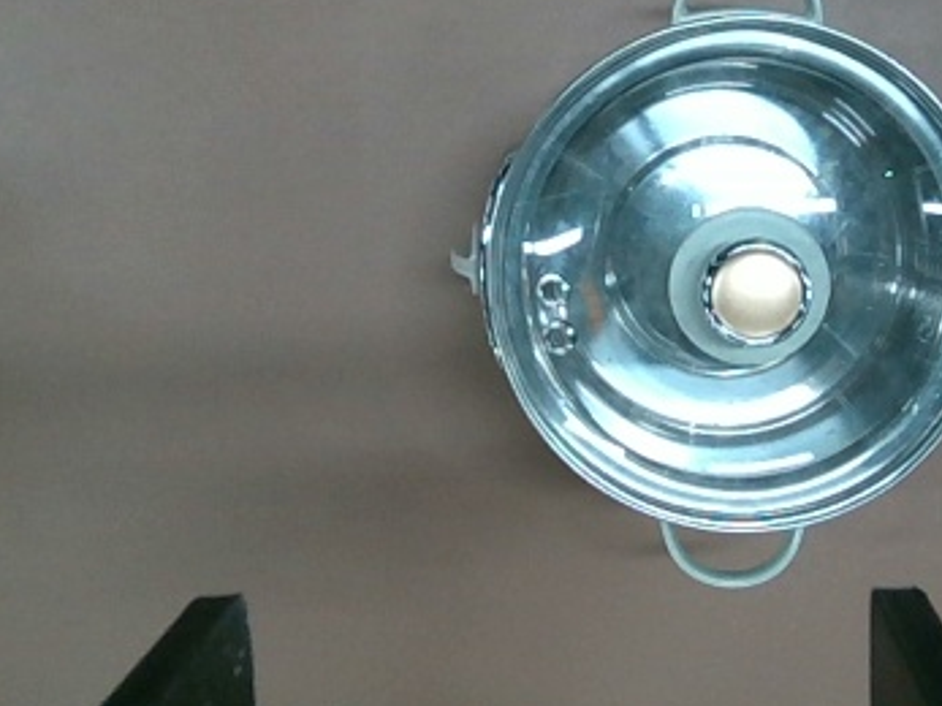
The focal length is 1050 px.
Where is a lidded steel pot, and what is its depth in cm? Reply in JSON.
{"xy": [747, 300], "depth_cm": 43.6}
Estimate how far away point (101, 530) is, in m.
0.627
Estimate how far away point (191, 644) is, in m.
0.132
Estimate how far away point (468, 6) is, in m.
0.609
